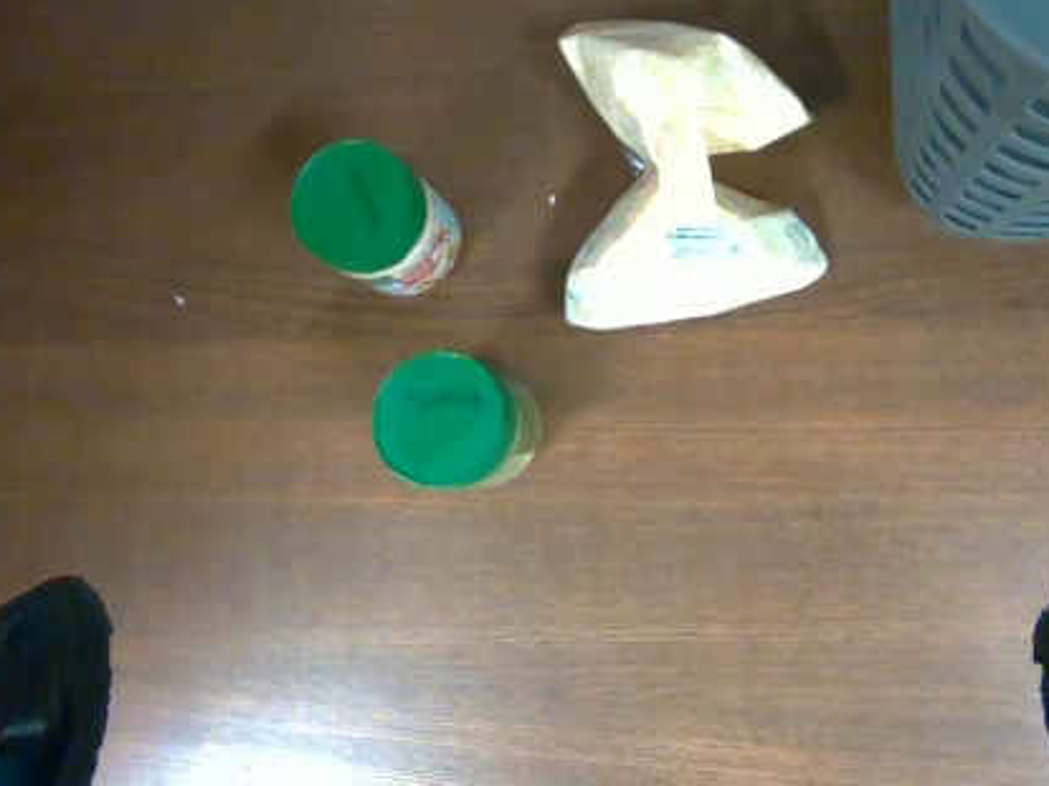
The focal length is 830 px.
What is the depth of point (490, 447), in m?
0.385
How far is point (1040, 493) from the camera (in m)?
0.425
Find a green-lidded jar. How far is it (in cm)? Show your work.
Pixel: (454, 409)
Opposite edges: (457, 353), (457, 488)
Span in pixels = 488 - 353 = 135 px
Physical span ~ 6.3 cm
Distance = focal length * physical span / span in pixels = 830 * 6.3 / 135 = 38.7 cm
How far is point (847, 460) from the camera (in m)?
0.442
